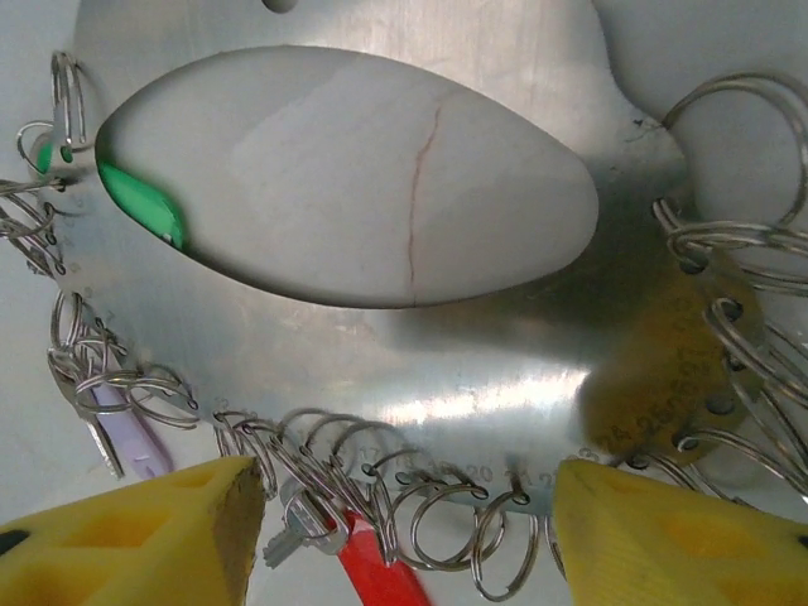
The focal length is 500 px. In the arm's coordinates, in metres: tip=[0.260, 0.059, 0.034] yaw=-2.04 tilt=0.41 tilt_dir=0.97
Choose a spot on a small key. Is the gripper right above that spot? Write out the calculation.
Small key: at (297, 530)
Going straight down, the gripper lands at: (445, 419)
Error right in the picture: about -0.046 m
Error up in the picture: about -0.056 m
Picture right, in the arm's axes = (cos(yaw), sin(yaw)) = (cos(-2.04), sin(-2.04)) = (-0.452, -0.892)
Picture up, in the arm's axes = (-sin(yaw), cos(yaw)) = (0.892, -0.452)
Move = error right * picture right + error up * picture up = -0.046 * (-0.452, -0.892) + (-0.056) * (0.892, -0.452) = (-0.029, 0.066) m
Goal = tip + move = (0.260, 0.059) + (-0.029, 0.066) = (0.231, 0.125) m
Distance to move = sqrt((-0.029)^2 + 0.066^2) = 0.072 m
Lined up (within 0.02 m)? 0.072 >= 0.02, so no
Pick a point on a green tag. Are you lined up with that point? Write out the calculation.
Green tag: at (145, 202)
Going straight down, the gripper lands at: (445, 419)
Error right in the picture: about -0.079 m
Error up in the picture: about 0.043 m
Picture right, in the arm's axes = (cos(yaw), sin(yaw)) = (cos(-2.04), sin(-2.04)) = (-0.452, -0.892)
Picture up, in the arm's axes = (-sin(yaw), cos(yaw)) = (0.892, -0.452)
Move = error right * picture right + error up * picture up = -0.079 * (-0.452, -0.892) + 0.043 * (0.892, -0.452) = (0.074, 0.051) m
Goal = tip + move = (0.260, 0.059) + (0.074, 0.051) = (0.334, 0.110) m
Distance to move = sqrt(0.074^2 + 0.051^2) = 0.090 m
Lined up (within 0.02 m)? 0.090 >= 0.02, so no
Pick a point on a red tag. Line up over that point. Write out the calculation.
Red tag: at (373, 562)
Going straight down, the gripper lands at: (445, 419)
Error right in the picture: about -0.020 m
Error up in the picture: about -0.057 m
Picture right, in the arm's axes = (cos(yaw), sin(yaw)) = (cos(-2.04), sin(-2.04)) = (-0.452, -0.892)
Picture up, in the arm's axes = (-sin(yaw), cos(yaw)) = (0.892, -0.452)
Move = error right * picture right + error up * picture up = -0.020 * (-0.452, -0.892) + (-0.057) * (0.892, -0.452) = (-0.042, 0.044) m
Goal = tip + move = (0.260, 0.059) + (-0.042, 0.044) = (0.218, 0.103) m
Distance to move = sqrt((-0.042)^2 + 0.044^2) = 0.061 m
Lined up already (within 0.02 m)? 0.061 >= 0.02, so no
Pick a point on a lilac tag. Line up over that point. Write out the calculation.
Lilac tag: at (133, 436)
Going straight down, the gripper lands at: (445, 419)
Error right in the picture: about -0.114 m
Error up in the picture: about -0.043 m
Picture right, in the arm's axes = (cos(yaw), sin(yaw)) = (cos(-2.04), sin(-2.04)) = (-0.452, -0.892)
Picture up, in the arm's axes = (-sin(yaw), cos(yaw)) = (0.892, -0.452)
Move = error right * picture right + error up * picture up = -0.114 * (-0.452, -0.892) + (-0.043) * (0.892, -0.452) = (0.013, 0.121) m
Goal = tip + move = (0.260, 0.059) + (0.013, 0.121) = (0.273, 0.180) m
Distance to move = sqrt(0.013^2 + 0.121^2) = 0.122 m
Lined up already (within 0.02 m)? 0.122 >= 0.02, so no
